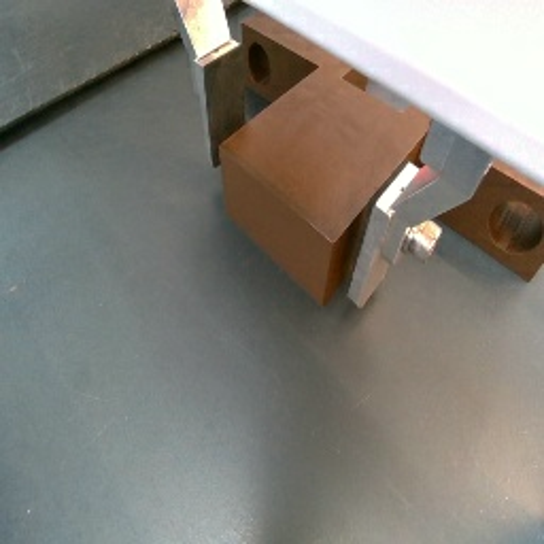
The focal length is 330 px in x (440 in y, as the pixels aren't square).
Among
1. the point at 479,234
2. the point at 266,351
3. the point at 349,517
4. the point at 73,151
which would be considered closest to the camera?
the point at 349,517

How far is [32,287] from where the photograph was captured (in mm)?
143

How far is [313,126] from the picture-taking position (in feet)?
0.48

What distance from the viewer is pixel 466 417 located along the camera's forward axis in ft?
0.38

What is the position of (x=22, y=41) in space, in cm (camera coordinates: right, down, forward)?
(-13.9, -10.0, 18.9)

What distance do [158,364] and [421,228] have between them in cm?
10.3

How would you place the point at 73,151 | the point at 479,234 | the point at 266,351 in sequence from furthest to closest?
the point at 73,151 > the point at 479,234 > the point at 266,351

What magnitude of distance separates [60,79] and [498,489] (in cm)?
26.1

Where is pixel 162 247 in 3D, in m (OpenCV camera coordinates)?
(-0.048, -0.009, 0.153)

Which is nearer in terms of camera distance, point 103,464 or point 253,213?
point 103,464

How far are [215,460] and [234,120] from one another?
124mm

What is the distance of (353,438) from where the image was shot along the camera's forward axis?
113 millimetres

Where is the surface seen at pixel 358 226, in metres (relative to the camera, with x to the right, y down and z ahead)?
(0.035, -0.014, 0.126)

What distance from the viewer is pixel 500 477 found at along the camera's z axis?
0.11m

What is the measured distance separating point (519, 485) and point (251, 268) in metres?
0.11

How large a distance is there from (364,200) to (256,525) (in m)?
0.09

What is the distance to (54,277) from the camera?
0.477 feet

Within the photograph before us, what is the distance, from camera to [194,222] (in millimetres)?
161

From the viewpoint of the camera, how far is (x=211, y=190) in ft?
0.56

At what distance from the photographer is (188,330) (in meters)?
0.13

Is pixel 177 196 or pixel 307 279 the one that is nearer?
pixel 307 279

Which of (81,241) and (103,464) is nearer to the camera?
(103,464)
